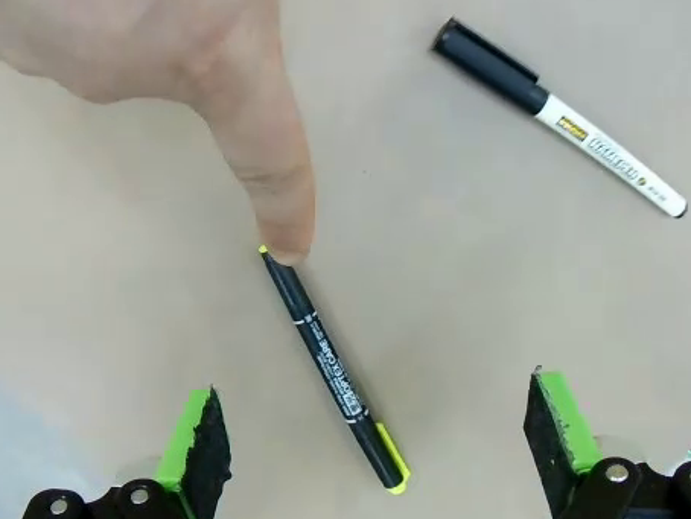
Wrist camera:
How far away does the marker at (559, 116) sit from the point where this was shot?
Approximately 21.0 centimeters.

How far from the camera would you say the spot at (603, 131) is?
Approximately 21.9 centimeters.

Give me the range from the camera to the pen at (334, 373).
Approximately 23.2 centimeters.

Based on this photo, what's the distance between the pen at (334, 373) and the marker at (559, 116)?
Approximately 14.4 centimeters.

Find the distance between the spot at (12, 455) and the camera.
Approximately 25.5 centimeters.

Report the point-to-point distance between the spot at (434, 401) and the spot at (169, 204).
Approximately 14.6 centimeters.

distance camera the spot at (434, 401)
Approximately 24.6 centimeters.

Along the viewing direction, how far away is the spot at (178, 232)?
Approximately 22.6 centimeters.

